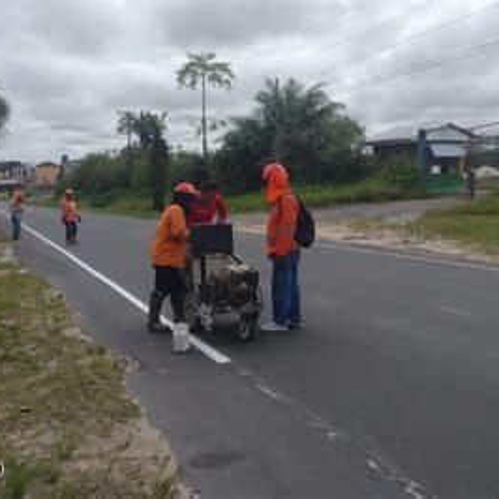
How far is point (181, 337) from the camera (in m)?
7.527
